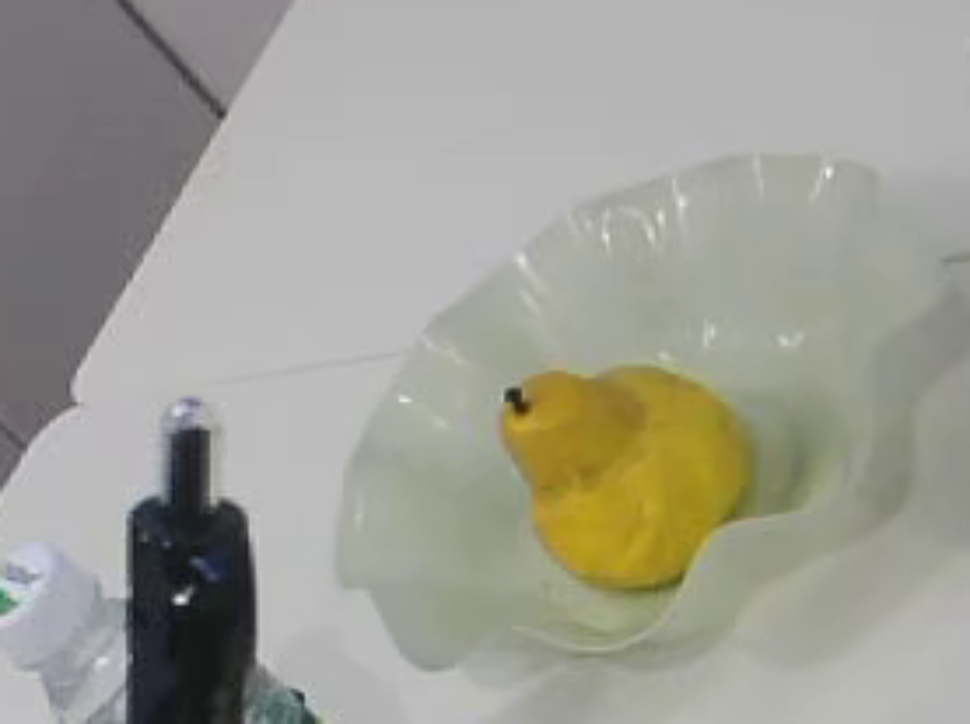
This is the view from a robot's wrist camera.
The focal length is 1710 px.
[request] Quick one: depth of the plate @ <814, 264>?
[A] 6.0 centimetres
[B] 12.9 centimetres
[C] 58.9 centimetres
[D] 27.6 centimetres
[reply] [C]
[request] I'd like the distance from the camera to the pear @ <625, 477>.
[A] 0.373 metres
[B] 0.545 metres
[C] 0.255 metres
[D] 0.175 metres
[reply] [B]
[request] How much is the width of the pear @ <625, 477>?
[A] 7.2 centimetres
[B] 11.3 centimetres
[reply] [A]
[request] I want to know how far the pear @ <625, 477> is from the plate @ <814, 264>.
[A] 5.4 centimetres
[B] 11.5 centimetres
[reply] [B]
